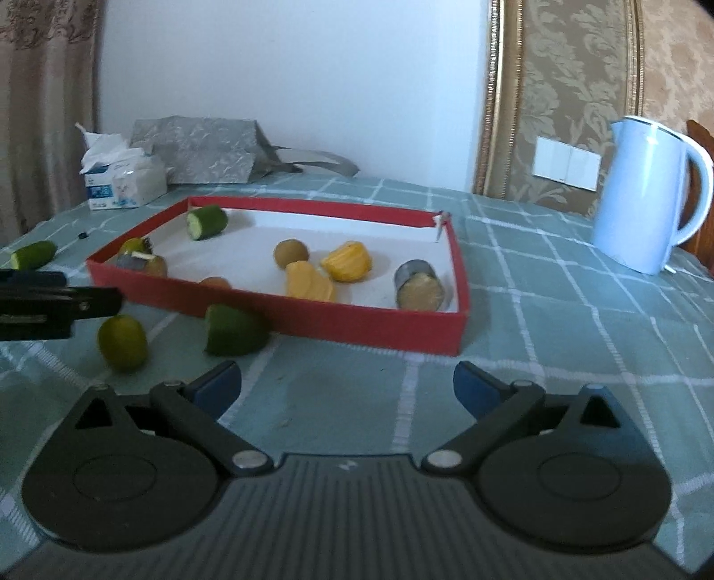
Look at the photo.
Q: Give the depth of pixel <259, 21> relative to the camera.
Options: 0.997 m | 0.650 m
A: 0.650 m
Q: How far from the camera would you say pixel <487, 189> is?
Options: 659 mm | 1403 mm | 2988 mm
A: 659 mm
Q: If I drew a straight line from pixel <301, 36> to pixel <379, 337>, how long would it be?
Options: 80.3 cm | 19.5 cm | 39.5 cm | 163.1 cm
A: 80.3 cm
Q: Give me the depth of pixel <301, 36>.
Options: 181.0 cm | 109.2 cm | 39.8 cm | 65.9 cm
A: 65.9 cm
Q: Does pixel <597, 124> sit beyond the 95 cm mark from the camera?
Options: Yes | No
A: No
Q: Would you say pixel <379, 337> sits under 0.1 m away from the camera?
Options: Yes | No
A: No
